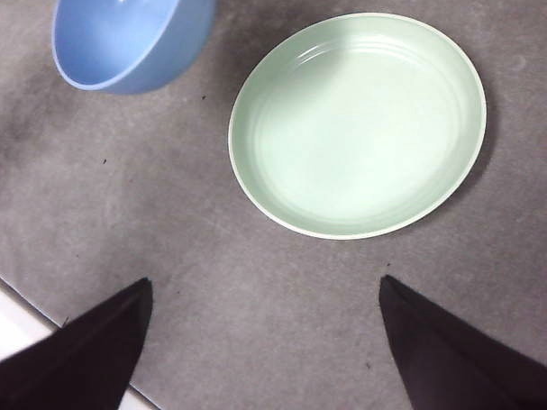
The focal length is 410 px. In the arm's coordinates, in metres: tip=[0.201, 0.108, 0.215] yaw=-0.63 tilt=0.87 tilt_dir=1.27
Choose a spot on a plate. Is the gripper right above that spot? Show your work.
Plate: pixel (358, 126)
Where the gripper would land: (362, 343)
Offset right in the picture ≈ 0.014 m
Offset up in the picture ≈ 0.169 m
Picture right, in the arm's axes = (cos(yaw), sin(yaw)) = (cos(-0.63), sin(-0.63)) = (0.808, -0.589)
Picture up, in the arm's axes = (-sin(yaw), cos(yaw)) = (0.589, 0.808)
Move = offset right · picture right + offset up · picture up = 0.014 · (0.808, -0.589) + 0.169 · (0.589, 0.808) = (0.111, 0.128) m
Goal = tip + move = (0.201, 0.108) + (0.111, 0.128) = (0.312, 0.236) m
Distance to move = √(0.111² + 0.128²) = 0.169 m
Lined up (within 0.02 m)? 0.169 ≥ 0.02, so no
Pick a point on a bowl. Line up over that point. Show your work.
Bowl: pixel (133, 31)
Where the gripper would land: (362, 343)
Offset right in the picture ≈ -0.146 m
Offset up in the picture ≈ 0.233 m
Picture right, in the arm's axes = (cos(yaw), sin(yaw)) = (cos(-0.63), sin(-0.63)) = (0.808, -0.589)
Picture up, in the arm's axes = (-sin(yaw), cos(yaw)) = (0.589, 0.808)
Move = offset right · picture right + offset up · picture up = -0.146 · (0.808, -0.589) + 0.233 · (0.589, 0.808) = (0.019, 0.274) m
Goal = tip + move = (0.201, 0.108) + (0.019, 0.274) = (0.220, 0.382) m
Distance to move = √(0.019² + 0.274²) = 0.275 m
Lined up before the move (within 0.02 m)? 0.275 ≥ 0.02, so no
